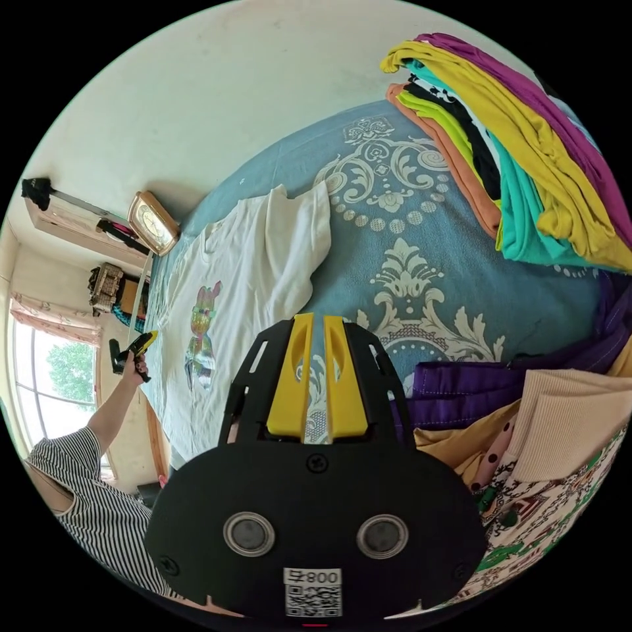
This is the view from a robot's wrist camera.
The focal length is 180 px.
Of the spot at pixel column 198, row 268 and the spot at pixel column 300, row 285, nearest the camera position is the spot at pixel column 300, row 285.
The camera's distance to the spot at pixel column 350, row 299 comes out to 20 cm.
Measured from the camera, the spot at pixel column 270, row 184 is 35 cm away.
